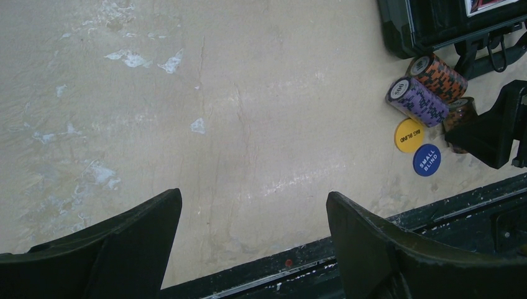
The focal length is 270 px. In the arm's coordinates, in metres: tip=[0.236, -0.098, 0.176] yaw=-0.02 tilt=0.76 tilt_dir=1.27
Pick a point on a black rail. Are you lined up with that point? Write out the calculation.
Black rail: at (417, 218)
Going straight down, the gripper lands at: (221, 155)
Offset right in the image ≈ 0.295 m
Offset up in the image ≈ -0.103 m
Image right, in the arm's axes = (cos(yaw), sin(yaw)) = (cos(-0.02), sin(-0.02)) = (1.000, -0.020)
Image up, in the arm's axes = (-sin(yaw), cos(yaw)) = (0.020, 1.000)
Move = offset right × image right + offset up × image up = 0.295 × (1.000, -0.020) + (-0.103) × (0.020, 1.000) = (0.293, -0.109) m
Target = tip + move = (0.236, -0.098) + (0.293, -0.109) = (0.529, -0.207) m
Distance to move = √(0.293² + (-0.109)²) = 0.313 m
Lined up (within 0.02 m)? 0.313 ≥ 0.02, so no
